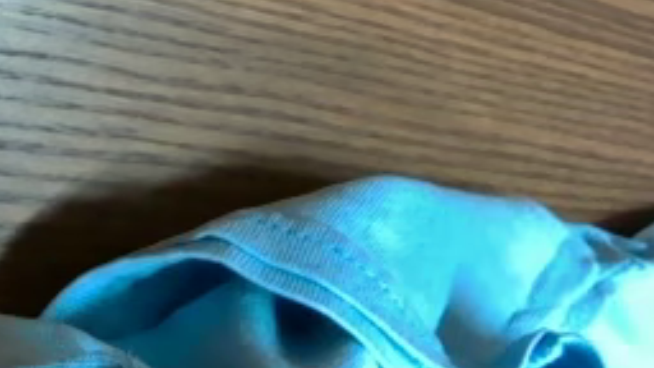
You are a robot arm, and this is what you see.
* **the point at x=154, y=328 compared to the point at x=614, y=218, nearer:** point at x=154, y=328
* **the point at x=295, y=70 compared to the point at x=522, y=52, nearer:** point at x=295, y=70
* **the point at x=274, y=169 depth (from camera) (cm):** 18.8
